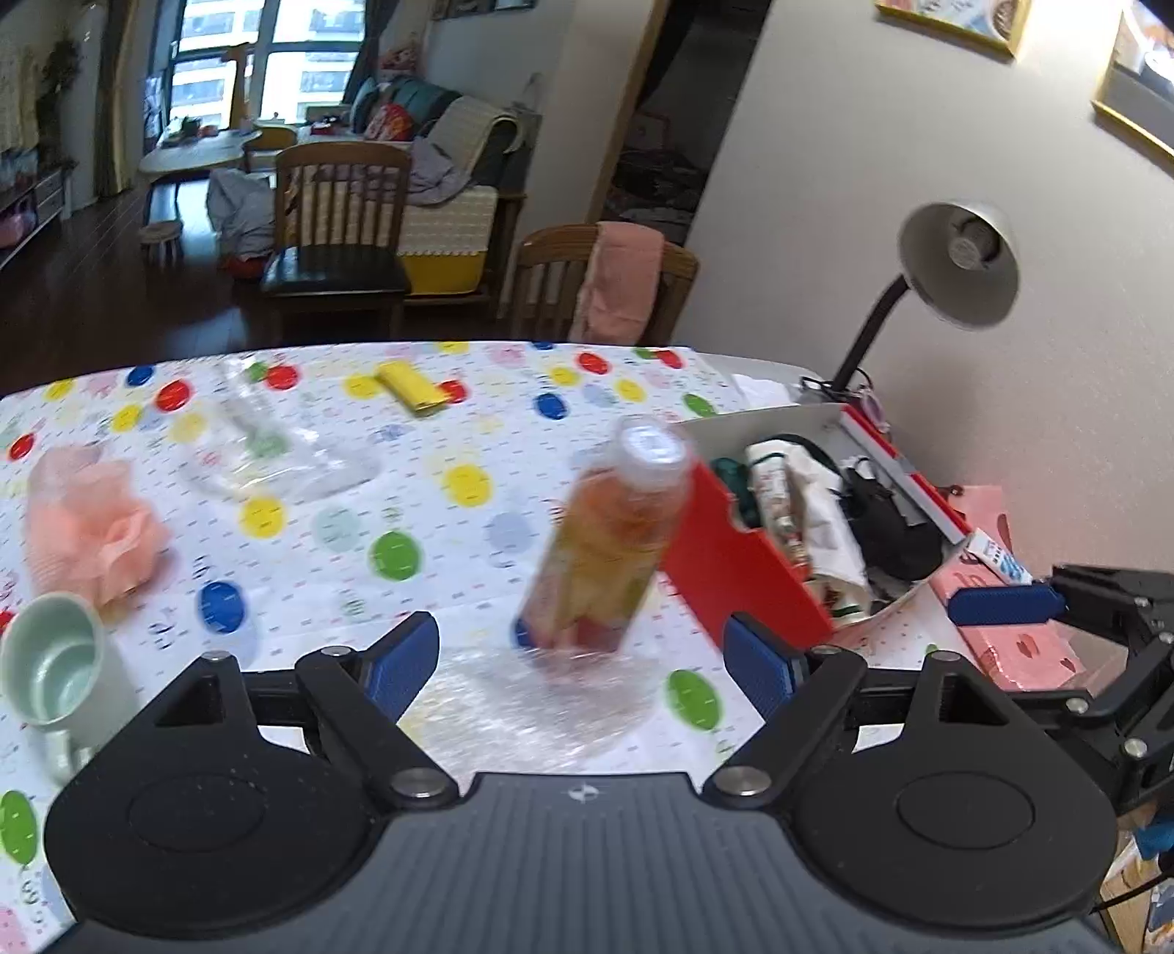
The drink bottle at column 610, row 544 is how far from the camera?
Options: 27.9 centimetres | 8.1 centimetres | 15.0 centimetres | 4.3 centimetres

27.9 centimetres

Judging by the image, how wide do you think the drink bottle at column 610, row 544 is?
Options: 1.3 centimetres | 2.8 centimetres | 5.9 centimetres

5.9 centimetres

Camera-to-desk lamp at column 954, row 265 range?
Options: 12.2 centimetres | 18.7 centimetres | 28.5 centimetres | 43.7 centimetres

43.7 centimetres

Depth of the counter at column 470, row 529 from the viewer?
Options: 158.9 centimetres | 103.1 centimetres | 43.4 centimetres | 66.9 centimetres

43.4 centimetres

